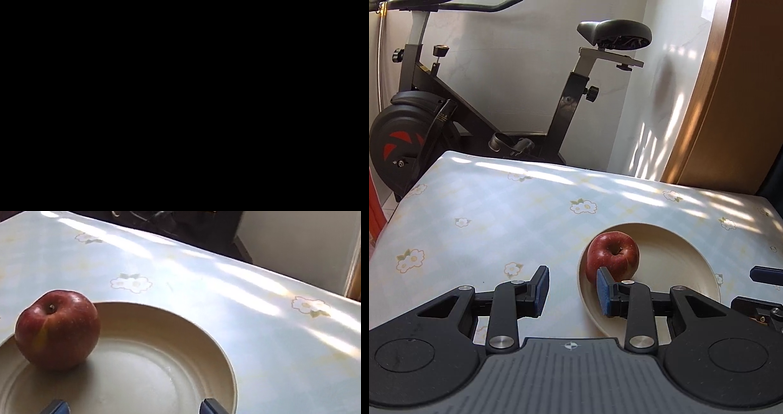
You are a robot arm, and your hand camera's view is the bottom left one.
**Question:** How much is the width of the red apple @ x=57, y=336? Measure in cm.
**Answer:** 6.8 cm.

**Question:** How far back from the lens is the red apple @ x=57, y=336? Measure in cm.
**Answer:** 27.4 cm.

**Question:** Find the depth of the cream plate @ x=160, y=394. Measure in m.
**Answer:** 0.283 m.

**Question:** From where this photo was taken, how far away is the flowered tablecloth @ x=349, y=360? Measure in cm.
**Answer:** 30.4 cm.

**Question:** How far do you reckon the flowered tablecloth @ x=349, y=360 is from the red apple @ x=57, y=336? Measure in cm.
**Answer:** 26.1 cm.

